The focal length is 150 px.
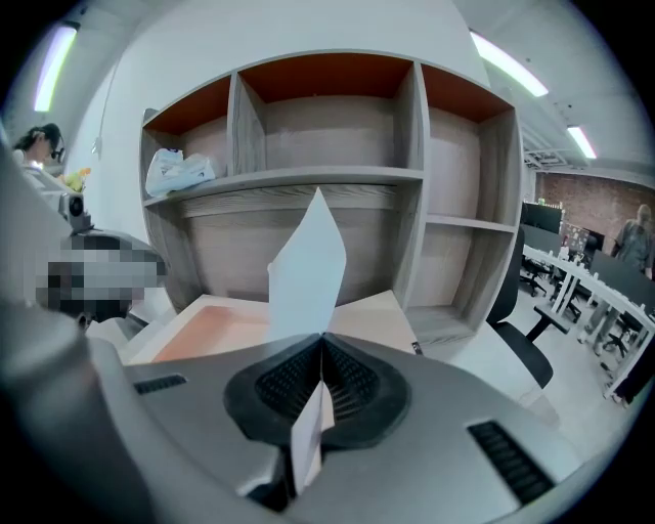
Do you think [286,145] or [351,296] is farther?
[351,296]

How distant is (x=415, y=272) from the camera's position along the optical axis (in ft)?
0.811

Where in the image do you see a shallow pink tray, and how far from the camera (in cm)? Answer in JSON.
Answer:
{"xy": [220, 333], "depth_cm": 32.2}

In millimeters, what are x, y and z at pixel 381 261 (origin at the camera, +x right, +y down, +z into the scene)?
(140, 3, 385)

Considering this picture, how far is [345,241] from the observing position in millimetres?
373

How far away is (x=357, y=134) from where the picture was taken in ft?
0.923

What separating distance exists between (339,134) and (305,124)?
3.16 inches

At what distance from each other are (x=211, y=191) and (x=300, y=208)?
20.9 cm

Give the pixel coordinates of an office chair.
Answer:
(524,353)

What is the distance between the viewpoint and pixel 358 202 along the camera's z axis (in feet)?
1.068

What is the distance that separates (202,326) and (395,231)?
508 millimetres

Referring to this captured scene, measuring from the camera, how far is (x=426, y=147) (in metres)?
0.173

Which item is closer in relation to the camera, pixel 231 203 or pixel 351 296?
pixel 231 203

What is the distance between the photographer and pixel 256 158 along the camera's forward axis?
269mm

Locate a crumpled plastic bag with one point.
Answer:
(179,168)

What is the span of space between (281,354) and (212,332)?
37.2 centimetres

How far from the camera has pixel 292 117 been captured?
27.3 cm

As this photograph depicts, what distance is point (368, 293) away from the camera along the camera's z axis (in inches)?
16.63

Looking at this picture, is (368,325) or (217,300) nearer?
(368,325)

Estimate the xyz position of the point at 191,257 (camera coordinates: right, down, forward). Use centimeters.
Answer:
(-45.5, -0.9, 42.5)
